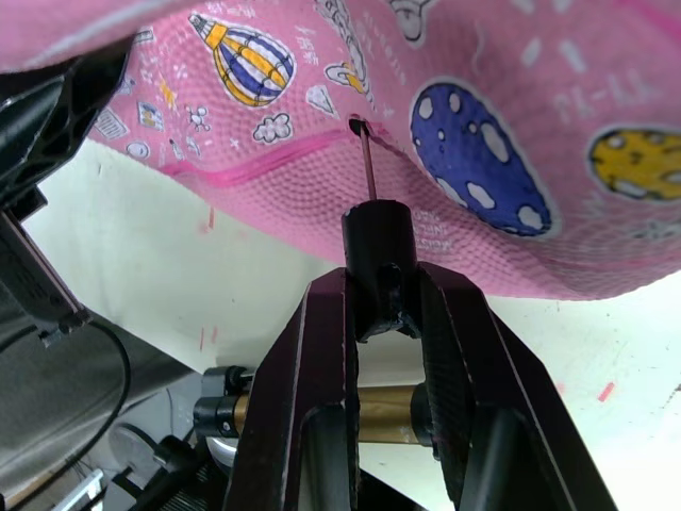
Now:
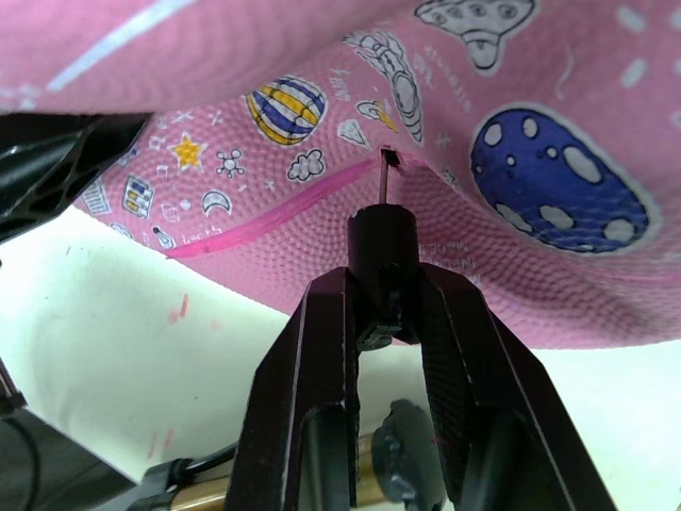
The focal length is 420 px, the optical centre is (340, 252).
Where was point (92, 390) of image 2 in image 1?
[143, 294]
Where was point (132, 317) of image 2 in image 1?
[167, 230]
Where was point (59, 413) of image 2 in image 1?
[120, 314]
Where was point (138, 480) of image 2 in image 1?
[194, 368]
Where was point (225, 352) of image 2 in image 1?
[253, 260]
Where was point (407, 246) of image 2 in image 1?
on the gripper
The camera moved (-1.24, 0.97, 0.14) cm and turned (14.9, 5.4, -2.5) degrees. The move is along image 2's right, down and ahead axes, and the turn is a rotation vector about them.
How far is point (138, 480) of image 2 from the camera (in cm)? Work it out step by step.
Same point in image 1: (194, 368)
Lens distortion: small
With the camera's turn undone = (194, 368) rotated by (-14.9, -5.4, 2.5) degrees = (119, 497)
Shift in x = 119 - 138 = -19 px
Pixels from centre = 119 - 340 = -221 px
Depth = (focal length * move right - pixels from centre * move ahead) / shift = (420 * (-1.24) - (-221) * 0.14) / (-19) = (-520.8 - (-30.94)) / (-19) = -489.86 / (-19) = 25.8 cm
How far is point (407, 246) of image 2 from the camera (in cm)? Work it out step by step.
Same point in image 1: it moves with the camera, so can't triangulate
Depth by eye ≈ 9.6 cm
